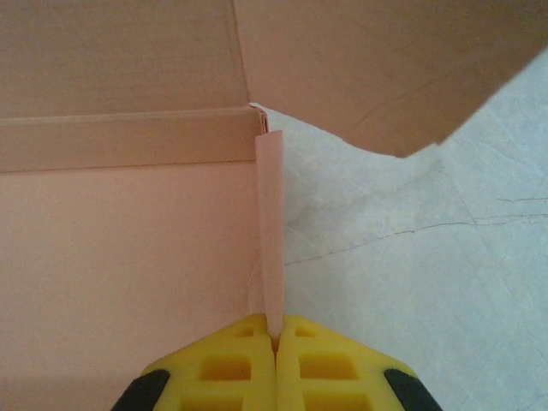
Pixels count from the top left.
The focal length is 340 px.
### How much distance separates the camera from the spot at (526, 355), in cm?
About 12.3 centimetres from the camera.

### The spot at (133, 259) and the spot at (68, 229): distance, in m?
I get 0.026 metres.

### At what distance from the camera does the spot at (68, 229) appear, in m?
Maybe 0.123 metres.

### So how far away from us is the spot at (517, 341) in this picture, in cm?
12.3 centimetres.

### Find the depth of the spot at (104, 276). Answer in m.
Approximately 0.123 metres.

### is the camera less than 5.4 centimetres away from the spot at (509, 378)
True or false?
false

